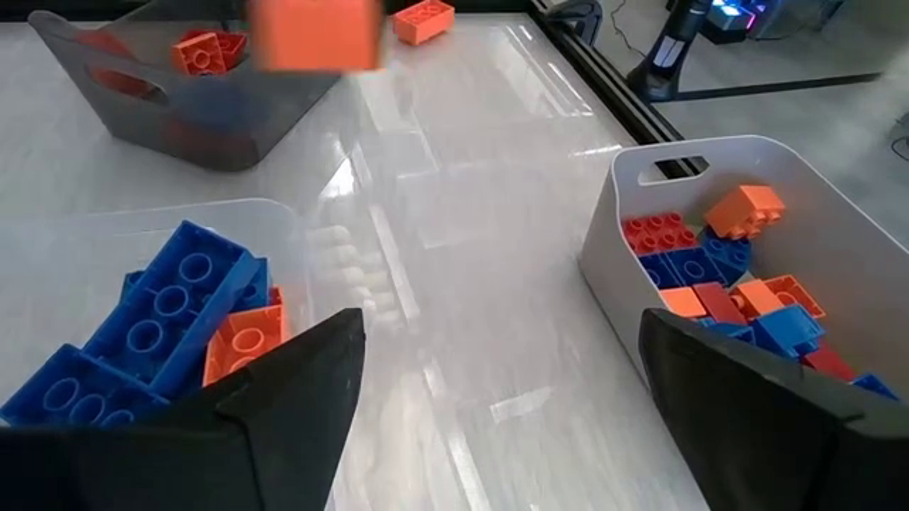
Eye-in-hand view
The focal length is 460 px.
Q1. If this image were projected onto a thin translucent screen, which side of the blue block at (x=149, y=339) would the red block at (x=720, y=307) seem to be on, left or right, to someone standing behind the screen?
A1. left

Q2. In image terms, which way, right or left, should the gripper shift to go from the orange block at (x=749, y=210) over to the blue block at (x=149, y=339)?
A2. left

Q3. As the wrist camera sees it, which direction, left or right, brings the gripper toward contact with the orange block at (x=749, y=210)?
A3. right

Q4. Would a rightward sideways sweep of the gripper, in the camera's view, be the direction that could clip the red block at (x=720, y=307)?
A4. yes

